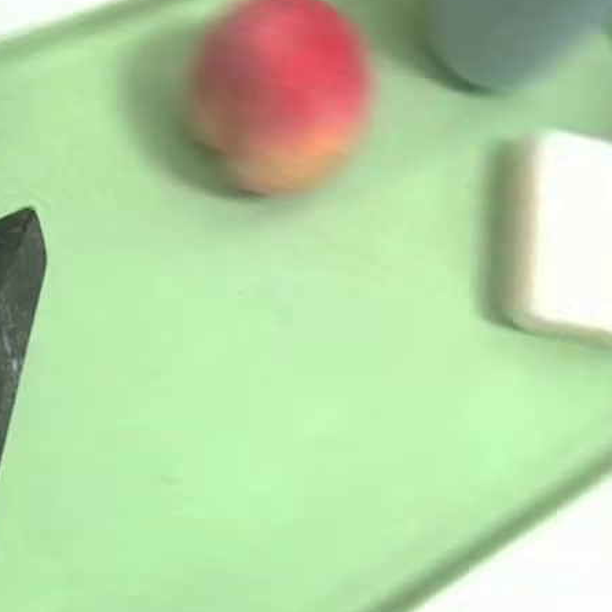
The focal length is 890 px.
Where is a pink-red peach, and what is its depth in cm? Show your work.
Location: (283, 77)
Endpoints: (221, 19), (343, 160)
Span in pixels = sqrt((343 - 221)**2 + (160 - 19)**2) = 186 px
True span ~ 6.7 cm
Depth = focal length * true span / span in pixels = 890 * 6.7 / 186 = 32.1 cm
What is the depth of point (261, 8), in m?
0.32
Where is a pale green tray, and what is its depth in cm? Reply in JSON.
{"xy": [296, 428], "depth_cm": 34.8}
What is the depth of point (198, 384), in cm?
34.3
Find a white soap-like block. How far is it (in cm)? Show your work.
Location: (583, 233)
Endpoints: (580, 338), (584, 136)
Span in pixels = sqrt((584 - 580)**2 + (338 - 136)**2) = 202 px
True span ~ 9.0 cm
Depth = focal length * true span / span in pixels = 890 * 9.0 / 202 = 39.7 cm
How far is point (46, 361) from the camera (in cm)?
33.1
